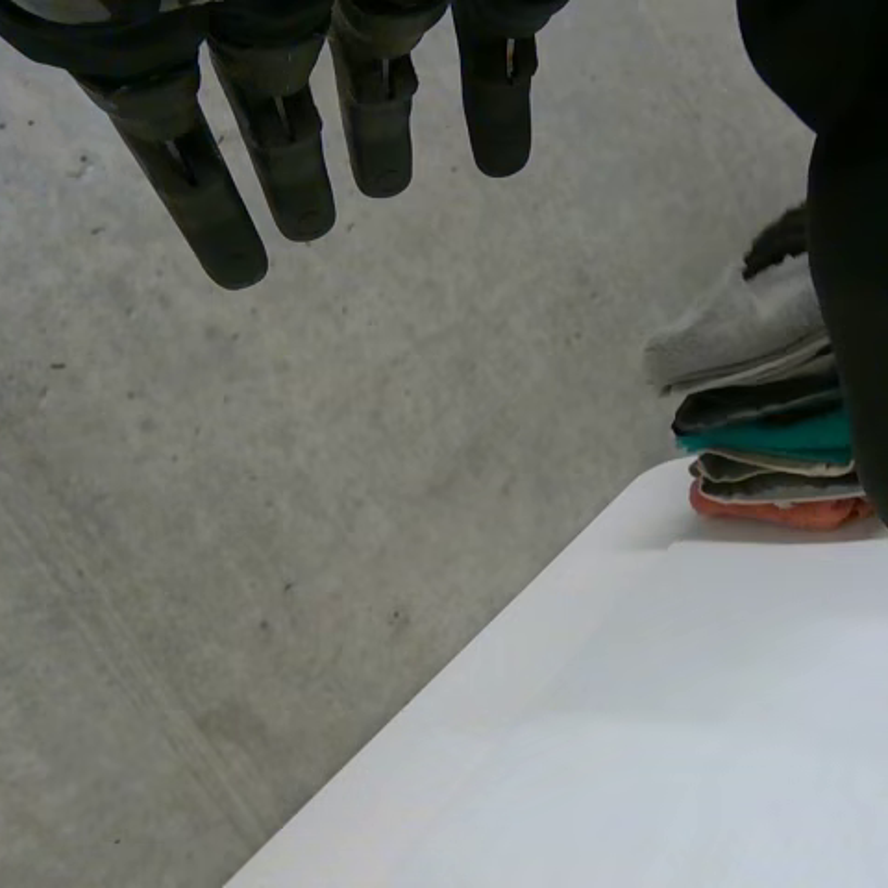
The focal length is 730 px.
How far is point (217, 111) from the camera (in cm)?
69.2
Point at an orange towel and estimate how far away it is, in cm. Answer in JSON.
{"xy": [835, 513], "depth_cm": 58.6}
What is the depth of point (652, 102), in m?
1.188
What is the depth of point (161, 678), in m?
0.587
